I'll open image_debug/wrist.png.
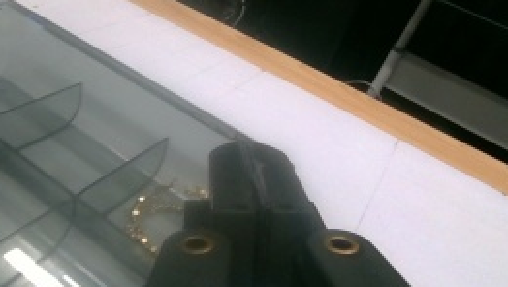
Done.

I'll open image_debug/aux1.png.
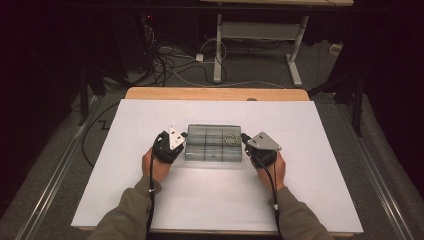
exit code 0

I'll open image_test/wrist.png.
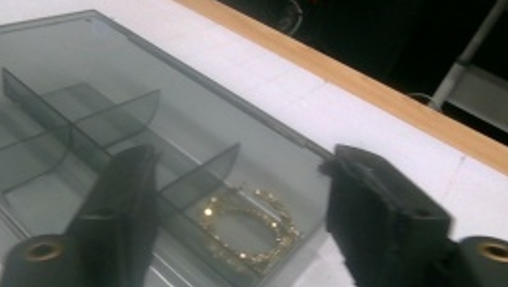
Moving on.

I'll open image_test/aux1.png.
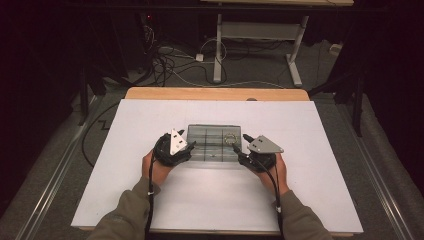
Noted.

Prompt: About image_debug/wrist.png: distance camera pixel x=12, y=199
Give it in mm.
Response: 172

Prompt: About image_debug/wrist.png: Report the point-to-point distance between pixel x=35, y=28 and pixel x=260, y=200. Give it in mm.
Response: 188

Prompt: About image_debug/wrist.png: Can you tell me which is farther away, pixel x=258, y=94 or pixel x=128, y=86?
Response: pixel x=258, y=94

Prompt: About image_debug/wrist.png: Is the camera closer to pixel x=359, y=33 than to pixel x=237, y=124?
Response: No

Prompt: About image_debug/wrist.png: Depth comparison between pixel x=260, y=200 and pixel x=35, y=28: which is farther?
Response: pixel x=35, y=28

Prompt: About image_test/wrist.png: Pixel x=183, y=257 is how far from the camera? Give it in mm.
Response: 180

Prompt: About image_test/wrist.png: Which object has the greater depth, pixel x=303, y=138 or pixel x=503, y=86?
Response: pixel x=503, y=86

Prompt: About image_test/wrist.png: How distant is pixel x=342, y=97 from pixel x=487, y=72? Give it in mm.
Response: 1314

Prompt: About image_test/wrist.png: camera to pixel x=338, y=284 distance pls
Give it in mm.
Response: 196

